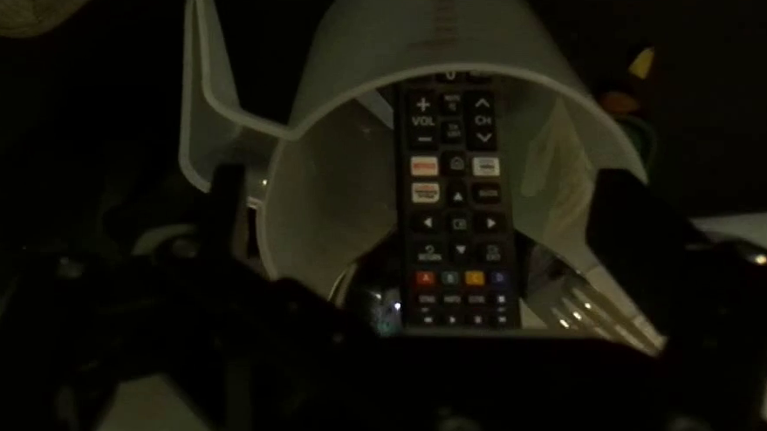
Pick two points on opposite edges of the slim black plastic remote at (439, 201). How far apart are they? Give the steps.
Actual size ≈ 4.1 cm
Edge pixels: (397, 204), (508, 198)
Size in pixels = √((508 - 397)² + (204 - 198)²) = 111 px
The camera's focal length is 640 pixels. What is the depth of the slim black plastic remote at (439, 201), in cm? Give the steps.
Distance = focal length · actual size / size in pixels = 640 · 4.1 / 111 = 23.6 cm
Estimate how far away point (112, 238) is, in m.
0.27
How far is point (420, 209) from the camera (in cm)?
23.5
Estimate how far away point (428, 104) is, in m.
0.24
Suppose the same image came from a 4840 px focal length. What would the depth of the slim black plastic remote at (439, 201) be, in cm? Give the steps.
Distance = focal length · actual size / size in pixels = 4840 · 4.1 / 111 = 178.8 cm
